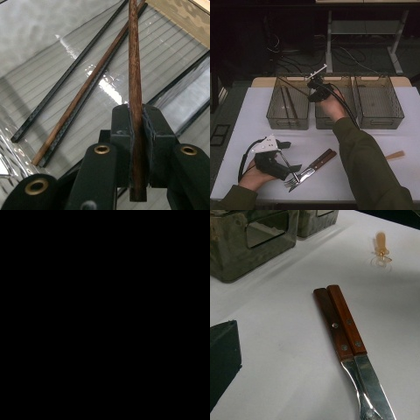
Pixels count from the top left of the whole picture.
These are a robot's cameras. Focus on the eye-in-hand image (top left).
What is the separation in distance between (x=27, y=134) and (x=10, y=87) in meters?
0.060

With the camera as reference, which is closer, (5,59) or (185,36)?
(5,59)

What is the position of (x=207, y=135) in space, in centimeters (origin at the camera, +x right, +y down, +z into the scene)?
(10.5, 3.1, 18.7)

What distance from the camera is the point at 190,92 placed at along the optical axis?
0.672ft

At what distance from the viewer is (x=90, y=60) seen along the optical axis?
0.227 m

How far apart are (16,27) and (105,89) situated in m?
0.109

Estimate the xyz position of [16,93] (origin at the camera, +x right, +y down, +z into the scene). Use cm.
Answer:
(-9.9, -1.3, 21.7)

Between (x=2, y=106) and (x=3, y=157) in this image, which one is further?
(x=2, y=106)

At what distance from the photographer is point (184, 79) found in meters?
0.145

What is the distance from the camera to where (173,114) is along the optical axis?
19.7 cm

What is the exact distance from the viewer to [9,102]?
0.214m

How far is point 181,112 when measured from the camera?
197 millimetres

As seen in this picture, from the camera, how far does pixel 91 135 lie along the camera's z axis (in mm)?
193

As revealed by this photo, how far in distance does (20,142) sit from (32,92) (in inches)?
2.19

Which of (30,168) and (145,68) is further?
(145,68)

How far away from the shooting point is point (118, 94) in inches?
8.23

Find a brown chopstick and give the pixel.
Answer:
(132, 52)

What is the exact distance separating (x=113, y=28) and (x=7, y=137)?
177 mm
